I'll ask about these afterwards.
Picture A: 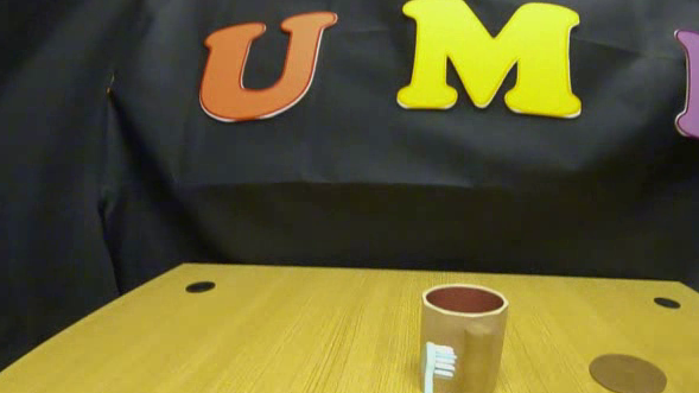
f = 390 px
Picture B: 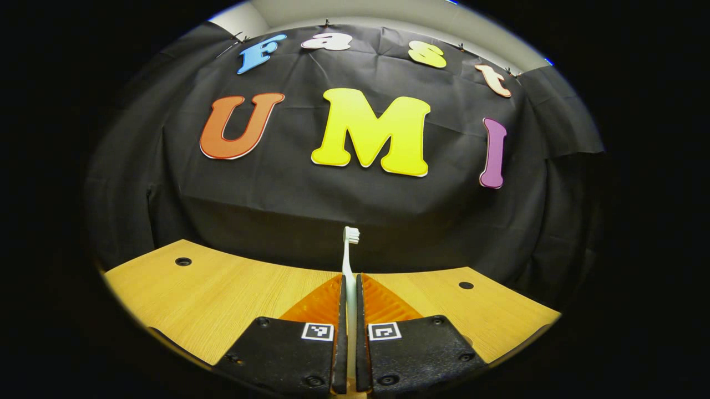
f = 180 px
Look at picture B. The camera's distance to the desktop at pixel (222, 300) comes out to 22 cm.
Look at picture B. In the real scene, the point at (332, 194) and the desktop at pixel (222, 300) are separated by 39 cm, point to point.
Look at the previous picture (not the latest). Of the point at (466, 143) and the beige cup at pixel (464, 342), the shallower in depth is the beige cup at pixel (464, 342).
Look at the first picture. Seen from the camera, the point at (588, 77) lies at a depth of 58 cm.
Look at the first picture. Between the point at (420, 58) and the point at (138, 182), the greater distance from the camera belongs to the point at (138, 182).
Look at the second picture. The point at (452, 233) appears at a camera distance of 50 cm.
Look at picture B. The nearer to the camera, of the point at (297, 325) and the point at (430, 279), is the point at (297, 325).
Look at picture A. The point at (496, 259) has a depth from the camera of 64 cm.
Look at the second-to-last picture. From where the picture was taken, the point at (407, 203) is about 66 cm away.
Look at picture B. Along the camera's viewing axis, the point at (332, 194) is 45 cm out.
